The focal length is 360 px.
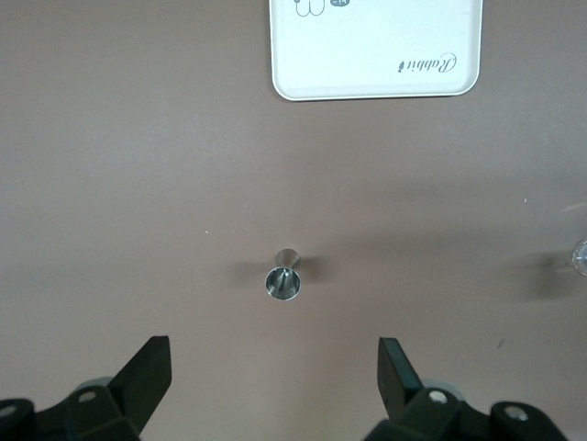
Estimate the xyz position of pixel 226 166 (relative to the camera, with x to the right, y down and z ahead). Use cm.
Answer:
(-11.2, -9.2, 56.5)

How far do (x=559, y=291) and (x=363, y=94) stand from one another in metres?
0.464

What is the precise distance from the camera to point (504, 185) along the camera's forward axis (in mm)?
562

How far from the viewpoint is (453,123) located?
54.7 centimetres

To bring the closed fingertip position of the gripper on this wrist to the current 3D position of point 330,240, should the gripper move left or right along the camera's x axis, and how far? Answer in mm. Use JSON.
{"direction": "right", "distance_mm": 66}

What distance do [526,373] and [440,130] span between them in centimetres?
45.1

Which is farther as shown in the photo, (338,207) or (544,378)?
(544,378)

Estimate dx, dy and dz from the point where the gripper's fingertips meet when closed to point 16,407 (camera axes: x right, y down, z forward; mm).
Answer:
(-68, -11, -65)

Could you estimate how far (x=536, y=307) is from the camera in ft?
1.959

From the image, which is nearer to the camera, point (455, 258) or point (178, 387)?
point (455, 258)

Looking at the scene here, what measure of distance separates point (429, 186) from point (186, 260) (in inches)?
16.32

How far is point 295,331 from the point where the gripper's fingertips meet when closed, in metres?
0.464

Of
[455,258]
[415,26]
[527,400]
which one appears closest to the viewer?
[415,26]

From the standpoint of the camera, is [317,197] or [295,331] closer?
[317,197]

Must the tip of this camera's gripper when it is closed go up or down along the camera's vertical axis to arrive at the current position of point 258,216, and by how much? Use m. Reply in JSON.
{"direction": "up", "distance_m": 0.075}

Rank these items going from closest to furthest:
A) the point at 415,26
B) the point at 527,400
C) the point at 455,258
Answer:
the point at 415,26 → the point at 455,258 → the point at 527,400

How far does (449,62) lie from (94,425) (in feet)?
1.964

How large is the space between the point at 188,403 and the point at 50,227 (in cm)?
38.8

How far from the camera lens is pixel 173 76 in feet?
1.779

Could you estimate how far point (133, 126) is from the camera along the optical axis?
556 mm

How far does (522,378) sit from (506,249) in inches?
9.43

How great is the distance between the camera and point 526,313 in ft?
1.966

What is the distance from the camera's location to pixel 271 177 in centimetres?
56.7

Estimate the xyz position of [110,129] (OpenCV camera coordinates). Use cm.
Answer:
(-29.4, -15.0, 55.8)

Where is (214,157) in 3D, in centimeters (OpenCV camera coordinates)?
(-13.0, -10.6, 56.3)

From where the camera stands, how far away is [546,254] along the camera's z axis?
22.88 inches

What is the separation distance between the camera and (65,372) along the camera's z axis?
2.081 feet
